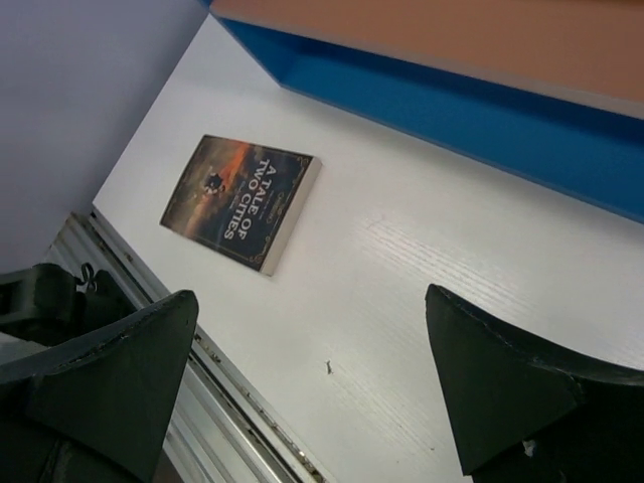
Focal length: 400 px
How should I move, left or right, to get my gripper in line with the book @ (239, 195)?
left
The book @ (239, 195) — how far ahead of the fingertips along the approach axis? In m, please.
approx. 0.278 m
